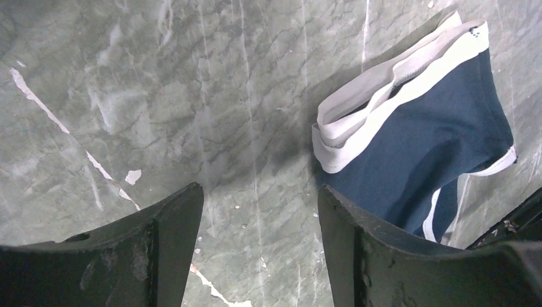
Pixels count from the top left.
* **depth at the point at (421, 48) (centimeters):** 16.7
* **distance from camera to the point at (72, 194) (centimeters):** 13.1
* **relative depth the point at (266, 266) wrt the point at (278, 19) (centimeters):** 5.2
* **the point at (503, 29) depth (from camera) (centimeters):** 20.2
